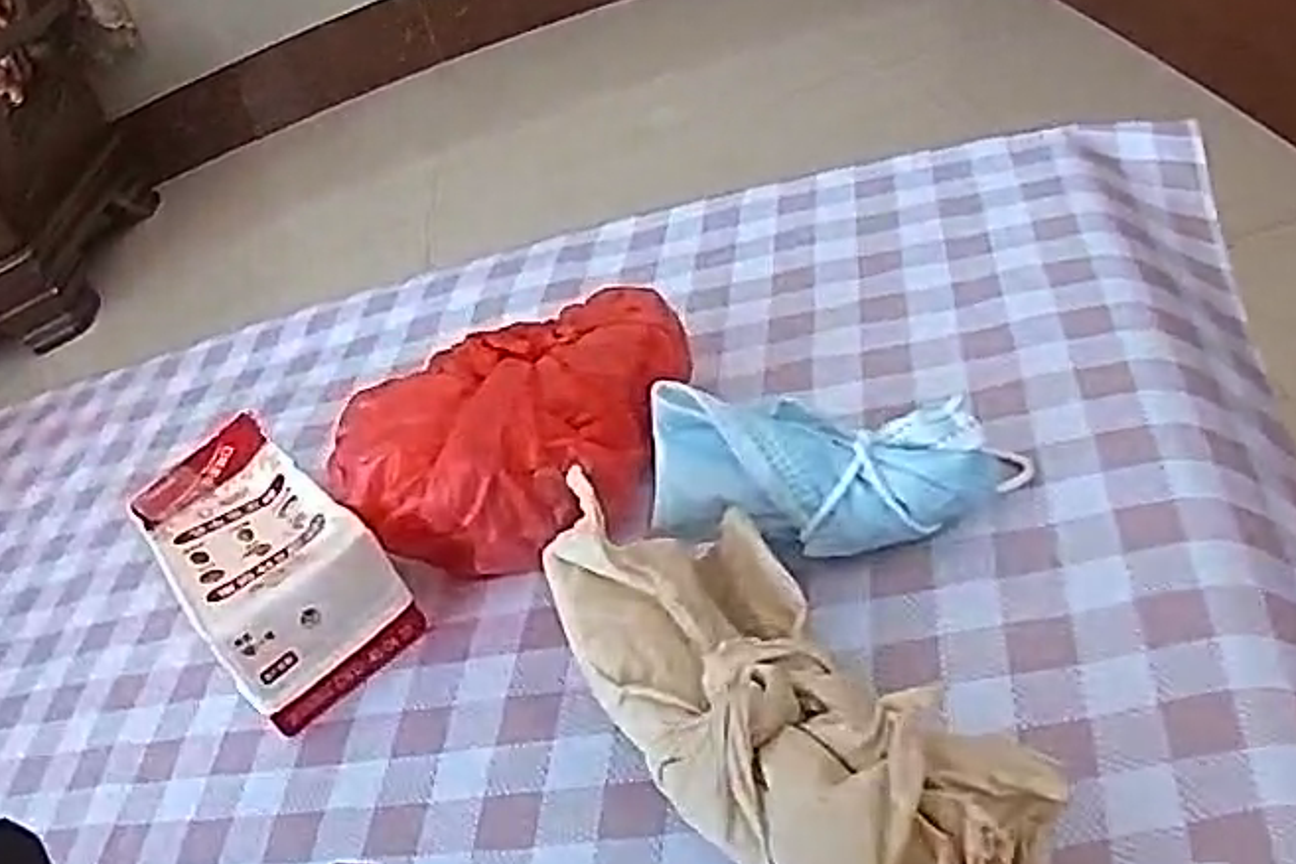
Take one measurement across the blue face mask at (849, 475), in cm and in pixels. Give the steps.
Actual span ~ 8.2 cm
Edge pixels: (656, 465), (1016, 485)
Apparent span = sqrt((1016 - 656)**2 + (485 - 465)**2) = 361 px
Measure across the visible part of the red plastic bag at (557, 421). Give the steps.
Actual span ~ 9.4 cm
Edge pixels: (364, 520), (690, 354)
Apparent span = sqrt((690 - 364)**2 + (520 - 354)**2) = 366 px
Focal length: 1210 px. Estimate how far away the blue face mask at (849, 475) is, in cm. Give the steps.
Depth = focal length * actual span / apparent span = 1210 * 8.2 / 361 = 27.5 cm
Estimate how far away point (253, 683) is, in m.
0.28
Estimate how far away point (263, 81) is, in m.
2.34
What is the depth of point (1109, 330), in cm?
32.5
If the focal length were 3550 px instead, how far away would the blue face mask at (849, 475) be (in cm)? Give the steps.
Depth = focal length * actual span / apparent span = 3550 * 8.2 / 361 = 80.6 cm
